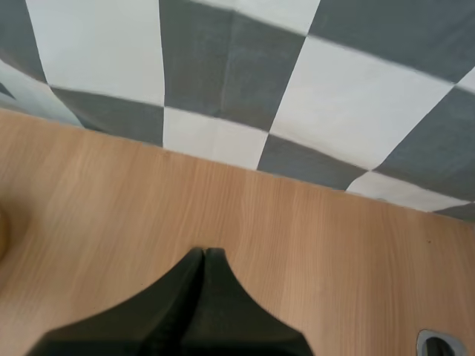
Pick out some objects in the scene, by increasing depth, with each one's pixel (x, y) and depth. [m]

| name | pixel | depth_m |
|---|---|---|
| checkered cloth | [373, 99] | 0.324 |
| yellow round object | [4, 220] | 0.361 |

